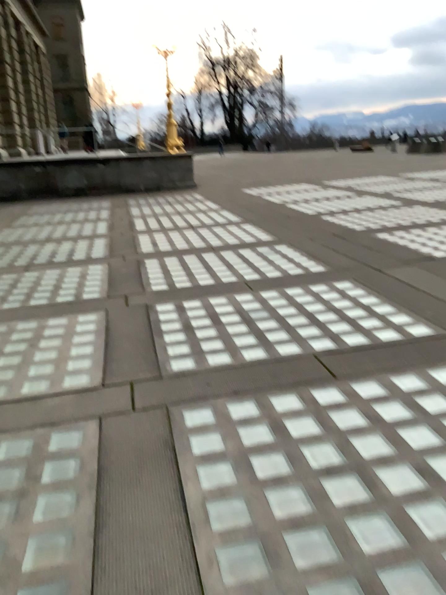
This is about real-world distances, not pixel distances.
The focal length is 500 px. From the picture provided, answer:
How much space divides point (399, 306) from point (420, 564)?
3128 mm

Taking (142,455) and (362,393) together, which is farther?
(362,393)

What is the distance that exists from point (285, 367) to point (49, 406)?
155 centimetres

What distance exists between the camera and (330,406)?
9.54 ft

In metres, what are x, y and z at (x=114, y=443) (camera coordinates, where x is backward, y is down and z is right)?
(-2.68, 0.83, -0.58)

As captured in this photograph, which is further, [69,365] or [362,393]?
[69,365]

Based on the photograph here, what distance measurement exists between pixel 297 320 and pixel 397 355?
2.98ft

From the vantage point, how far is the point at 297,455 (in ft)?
7.75

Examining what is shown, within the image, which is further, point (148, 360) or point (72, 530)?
point (148, 360)

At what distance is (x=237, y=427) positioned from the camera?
2752 mm

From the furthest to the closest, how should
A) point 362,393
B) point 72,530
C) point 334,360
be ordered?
point 334,360, point 362,393, point 72,530

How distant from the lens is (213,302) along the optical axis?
15.1 feet

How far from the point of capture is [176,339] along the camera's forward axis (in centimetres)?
414

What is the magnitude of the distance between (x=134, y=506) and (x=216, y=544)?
0.43 m

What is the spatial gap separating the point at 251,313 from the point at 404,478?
2.18m

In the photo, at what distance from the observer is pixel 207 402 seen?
3045mm

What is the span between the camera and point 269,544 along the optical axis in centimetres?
192

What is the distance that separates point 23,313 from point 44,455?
230cm

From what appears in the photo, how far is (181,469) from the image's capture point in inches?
92.8

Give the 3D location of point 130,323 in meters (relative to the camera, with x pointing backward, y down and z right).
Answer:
(-4.33, 0.28, -0.80)

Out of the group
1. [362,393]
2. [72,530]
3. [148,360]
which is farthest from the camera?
[148,360]

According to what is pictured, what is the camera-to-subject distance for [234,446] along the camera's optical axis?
2529 mm

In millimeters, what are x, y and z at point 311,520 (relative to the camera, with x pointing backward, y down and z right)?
(-2004, 927, 361)
